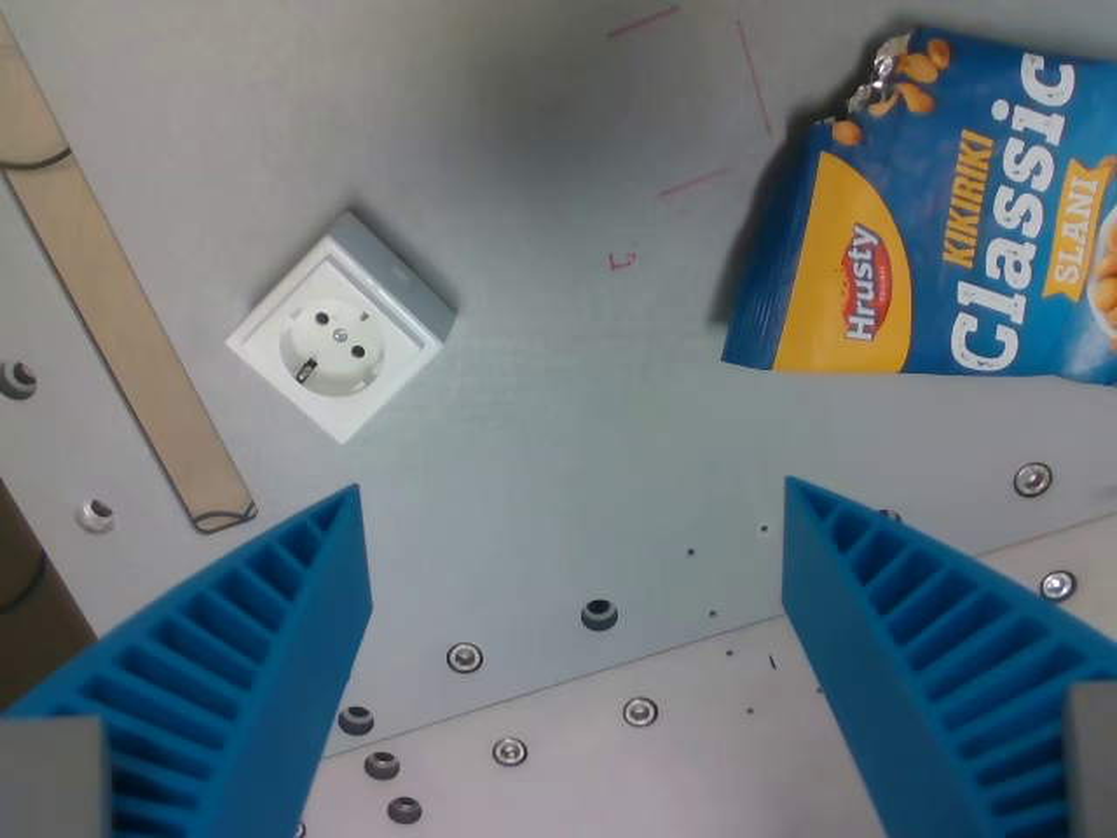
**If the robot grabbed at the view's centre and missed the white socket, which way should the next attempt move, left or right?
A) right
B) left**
B

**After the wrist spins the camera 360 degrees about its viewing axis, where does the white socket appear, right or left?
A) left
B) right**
A

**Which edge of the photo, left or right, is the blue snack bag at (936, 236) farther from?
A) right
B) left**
B

